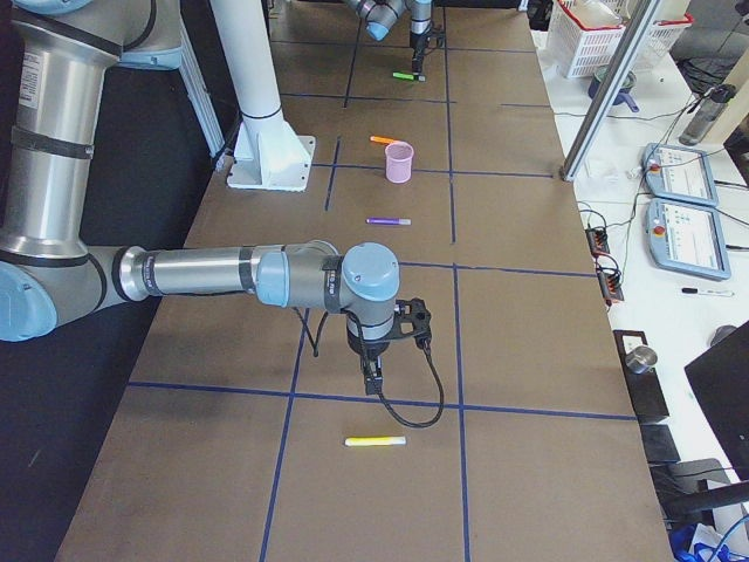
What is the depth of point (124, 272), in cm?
70.9
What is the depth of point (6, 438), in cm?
80.3
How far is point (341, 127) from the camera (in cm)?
160.6
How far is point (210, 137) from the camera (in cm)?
138.8
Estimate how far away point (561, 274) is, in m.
1.222
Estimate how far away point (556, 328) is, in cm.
112.3
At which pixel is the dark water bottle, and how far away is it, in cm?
(705, 111), 164.8 cm
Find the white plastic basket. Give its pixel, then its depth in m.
(583, 33), 1.799 m
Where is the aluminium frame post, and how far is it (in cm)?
(569, 171), 141.0 cm
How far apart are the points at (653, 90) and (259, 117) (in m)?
1.762
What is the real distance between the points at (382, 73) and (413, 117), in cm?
32.5
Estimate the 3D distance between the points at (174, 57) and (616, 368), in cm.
113.6
